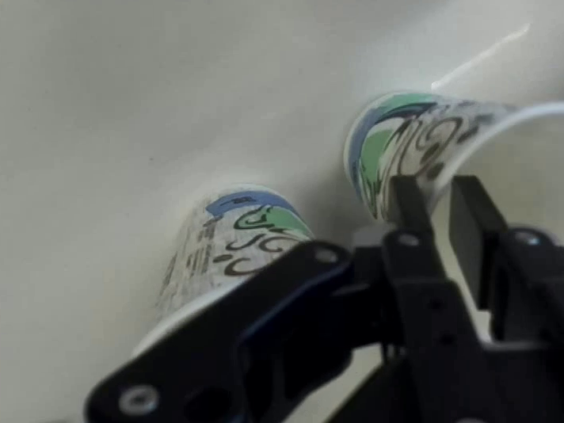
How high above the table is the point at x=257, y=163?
About 0.0 centimeters
